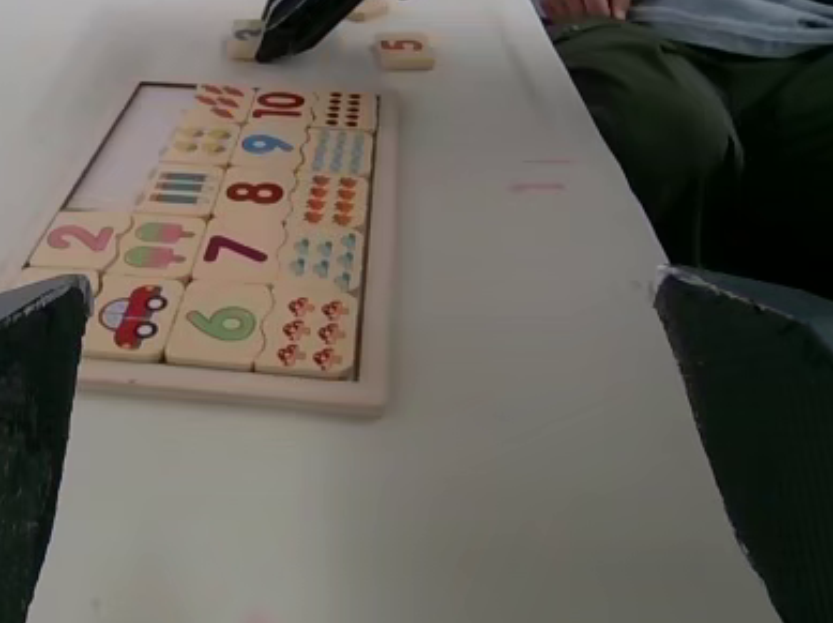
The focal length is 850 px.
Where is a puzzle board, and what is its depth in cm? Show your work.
Pixel: (225, 223)
Edges: (33, 236), (393, 255)
Apparent span = sqrt((393 - 33)^2 + (255 - 236)^2) = 361 px
True span ≈ 12.4 cm
Depth = focal length * true span / apparent span = 850 * 12.4 / 361 = 29.2 cm
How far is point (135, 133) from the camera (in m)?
0.358
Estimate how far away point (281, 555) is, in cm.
19.3
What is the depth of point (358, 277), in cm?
27.2
